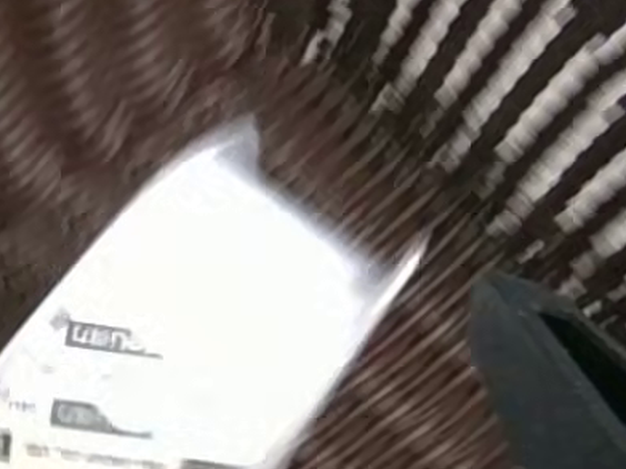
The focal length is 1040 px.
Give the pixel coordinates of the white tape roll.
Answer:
[125, 440]

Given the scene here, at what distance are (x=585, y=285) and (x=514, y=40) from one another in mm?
62

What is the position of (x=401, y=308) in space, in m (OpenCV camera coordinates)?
(0.020, 0.019, 0.268)

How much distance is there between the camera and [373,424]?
25.5cm

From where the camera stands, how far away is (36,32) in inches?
8.40

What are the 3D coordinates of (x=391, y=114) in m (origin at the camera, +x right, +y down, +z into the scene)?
(0.018, -0.030, 0.283)

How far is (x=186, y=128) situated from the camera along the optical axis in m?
0.272

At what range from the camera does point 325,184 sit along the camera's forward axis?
0.905 ft

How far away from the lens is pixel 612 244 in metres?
0.261

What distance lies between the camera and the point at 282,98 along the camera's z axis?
284 millimetres

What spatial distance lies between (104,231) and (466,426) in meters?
0.100

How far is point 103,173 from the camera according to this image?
26.1 cm

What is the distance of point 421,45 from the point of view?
26.7cm
